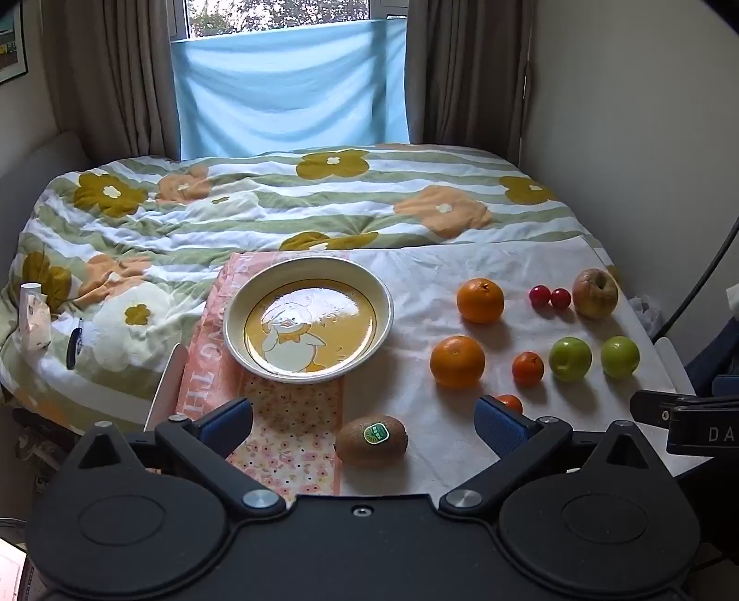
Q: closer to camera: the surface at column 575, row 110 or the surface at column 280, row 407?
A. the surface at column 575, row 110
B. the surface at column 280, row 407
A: B
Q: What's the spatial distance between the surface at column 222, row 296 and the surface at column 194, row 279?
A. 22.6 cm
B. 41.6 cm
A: B
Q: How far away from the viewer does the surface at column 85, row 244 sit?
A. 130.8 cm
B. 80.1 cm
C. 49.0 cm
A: B
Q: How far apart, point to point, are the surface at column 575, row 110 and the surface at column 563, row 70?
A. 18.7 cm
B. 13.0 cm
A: A
